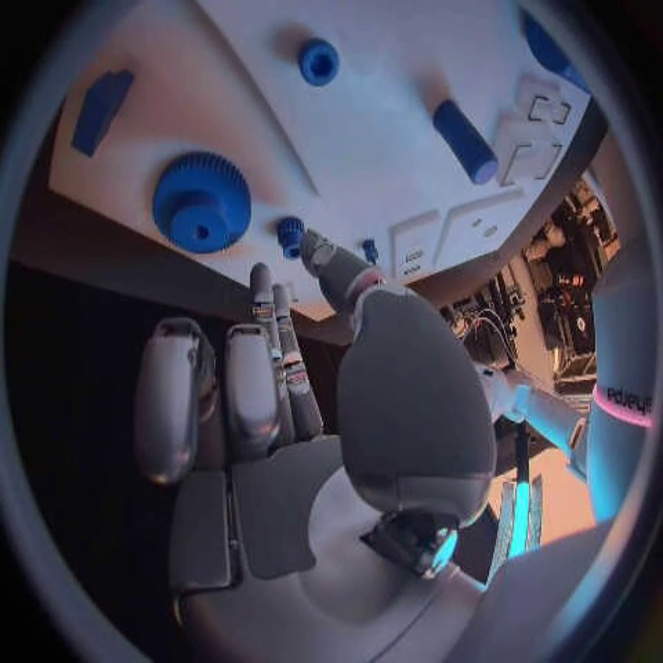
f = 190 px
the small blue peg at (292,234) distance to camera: 13 cm.
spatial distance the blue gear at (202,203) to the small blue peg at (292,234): 7 cm.
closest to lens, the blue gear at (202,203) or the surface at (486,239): The blue gear at (202,203).
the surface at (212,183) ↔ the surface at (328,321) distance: 32 cm.
